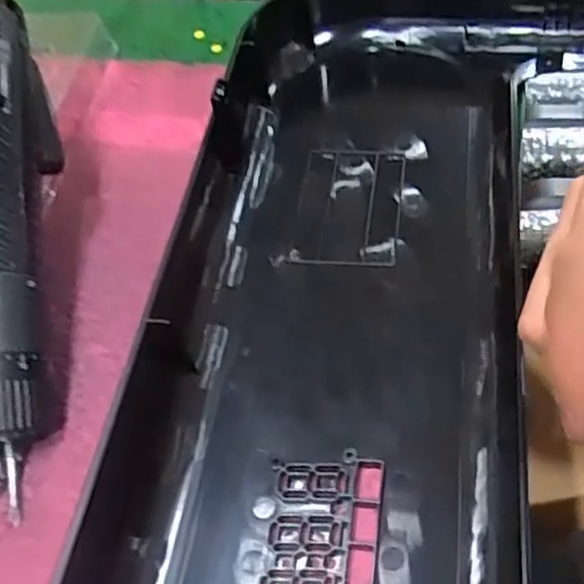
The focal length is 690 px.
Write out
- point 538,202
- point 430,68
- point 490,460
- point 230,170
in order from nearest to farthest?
point 490,460, point 230,170, point 430,68, point 538,202

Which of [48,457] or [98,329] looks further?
[98,329]

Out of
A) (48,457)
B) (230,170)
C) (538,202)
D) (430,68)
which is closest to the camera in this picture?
(48,457)

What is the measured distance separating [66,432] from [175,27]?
0.965 feet

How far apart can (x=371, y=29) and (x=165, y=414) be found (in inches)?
10.06

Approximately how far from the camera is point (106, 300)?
1.084 feet

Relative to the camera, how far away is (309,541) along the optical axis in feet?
0.793

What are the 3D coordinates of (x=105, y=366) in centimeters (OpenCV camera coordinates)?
(-7.9, 3.3, 30.8)

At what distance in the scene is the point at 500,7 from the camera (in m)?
0.401

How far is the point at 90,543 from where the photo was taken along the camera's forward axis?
24.5cm

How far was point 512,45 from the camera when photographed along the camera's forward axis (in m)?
0.390

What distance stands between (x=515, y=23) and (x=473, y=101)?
5.7 centimetres

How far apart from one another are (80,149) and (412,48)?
0.195m

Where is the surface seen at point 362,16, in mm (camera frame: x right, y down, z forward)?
(43, -158, 405)

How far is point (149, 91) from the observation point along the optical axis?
421mm

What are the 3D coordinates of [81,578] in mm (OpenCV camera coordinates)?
(-70, 97, 239)

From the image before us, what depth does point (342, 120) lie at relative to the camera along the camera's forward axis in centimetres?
39.0

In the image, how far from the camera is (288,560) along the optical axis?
238 millimetres

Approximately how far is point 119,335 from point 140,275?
0.033m

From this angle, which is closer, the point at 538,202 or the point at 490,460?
the point at 490,460

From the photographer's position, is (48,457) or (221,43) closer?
(48,457)

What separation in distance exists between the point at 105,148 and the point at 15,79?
0.075m

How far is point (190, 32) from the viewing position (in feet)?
1.540
